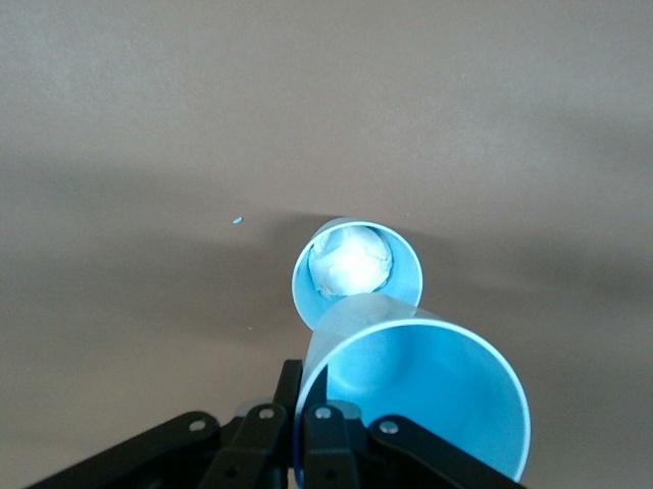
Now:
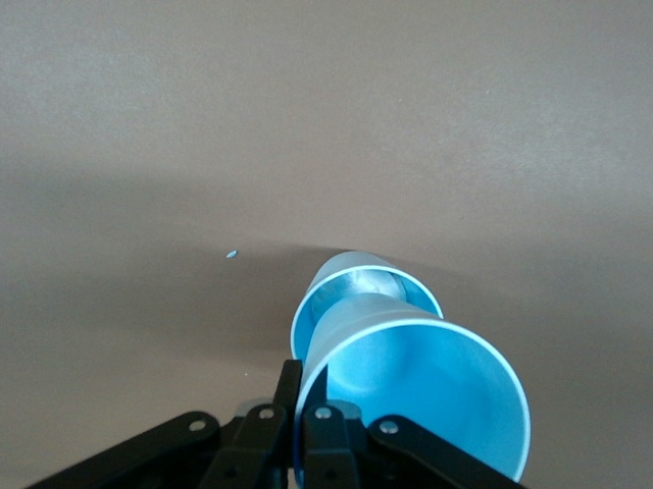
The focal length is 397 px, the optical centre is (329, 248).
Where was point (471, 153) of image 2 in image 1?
[449, 130]
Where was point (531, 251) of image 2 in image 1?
[501, 217]
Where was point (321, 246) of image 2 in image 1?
[315, 212]
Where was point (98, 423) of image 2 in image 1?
[118, 373]
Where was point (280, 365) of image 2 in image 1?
[280, 320]
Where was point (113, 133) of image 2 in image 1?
[131, 112]
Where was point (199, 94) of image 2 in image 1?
[208, 76]
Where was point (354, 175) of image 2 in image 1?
[346, 150]
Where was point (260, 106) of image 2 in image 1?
[262, 87]
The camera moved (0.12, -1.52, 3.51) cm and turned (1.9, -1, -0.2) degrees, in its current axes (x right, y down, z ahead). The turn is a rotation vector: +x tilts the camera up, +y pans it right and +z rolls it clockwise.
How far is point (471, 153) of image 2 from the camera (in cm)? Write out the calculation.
In image 1: (449, 130)
Lens distortion: small
Corrected for the turn = (449, 130) rotated by (-1.9, 1, 0.2) degrees = (456, 144)
Shift in x = 456 - 471 = -15 px
Pixels from centre = 456 - 329 = 127 px
Depth = (focal length * move right - pixels from centre * move ahead) / shift = (397 * 0.12 - 127 * 3.51) / (-15) = (47.64 - 445.77) / (-15) = -398.13 / (-15) = 26.5 cm
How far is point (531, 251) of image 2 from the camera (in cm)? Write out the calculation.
In image 1: (501, 217)
Lens distortion: small
Corrected for the turn = (501, 217) rotated by (-1.9, 1, 0.2) degrees = (509, 231)
Shift in x = 509 - 531 = -22 px
Pixels from centre = 509 - 329 = 180 px
Depth = (focal length * move right - pixels from centre * move ahead) / shift = (397 * 0.12 - 180 * 3.51) / (-22) = (47.64 - 631.8) / (-22) = -584.16 / (-22) = 26.6 cm
